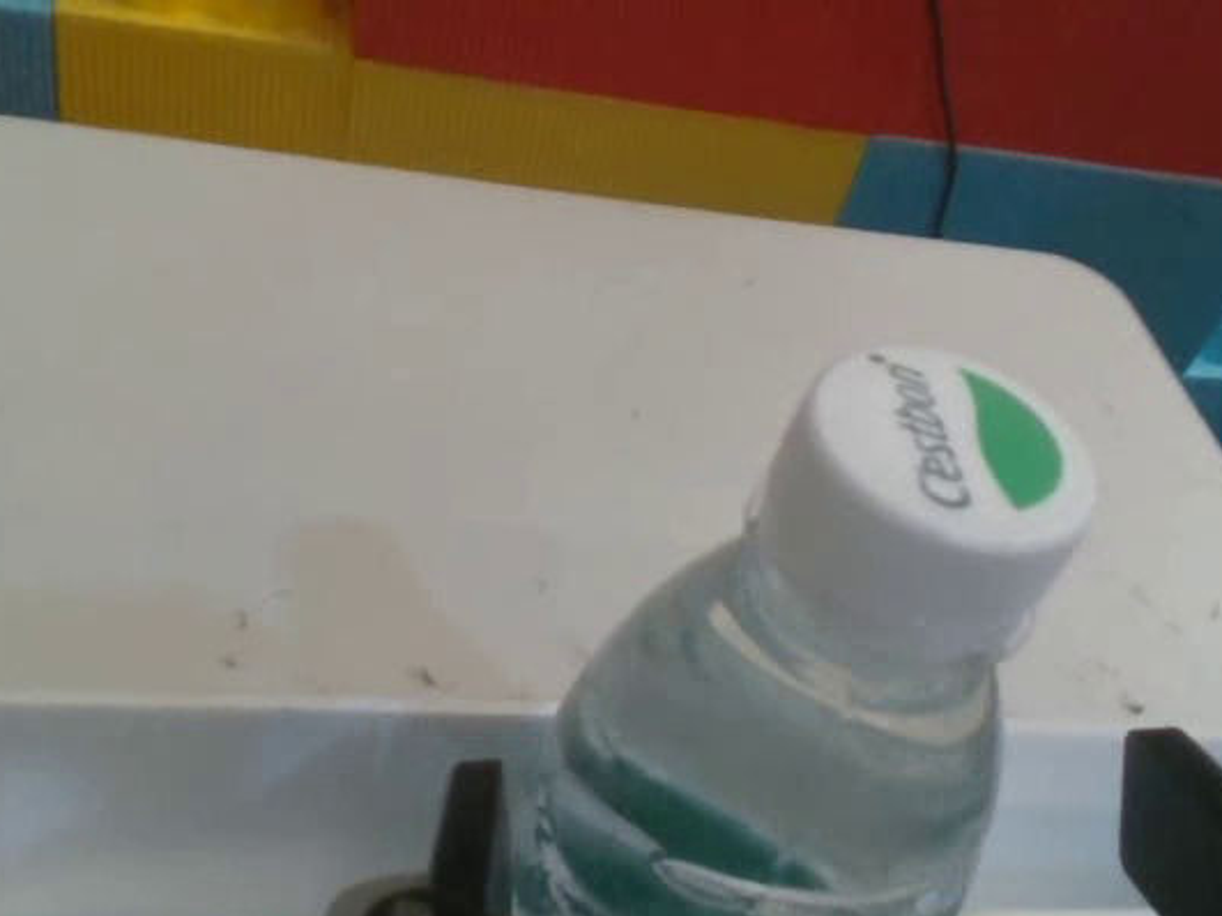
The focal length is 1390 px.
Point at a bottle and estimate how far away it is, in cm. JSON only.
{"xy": [758, 788], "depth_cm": 16.2}
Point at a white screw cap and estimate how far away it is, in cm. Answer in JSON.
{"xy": [928, 500], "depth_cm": 13.5}
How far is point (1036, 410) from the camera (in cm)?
14.8
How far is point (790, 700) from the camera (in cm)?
15.6
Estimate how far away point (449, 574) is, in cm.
37.2
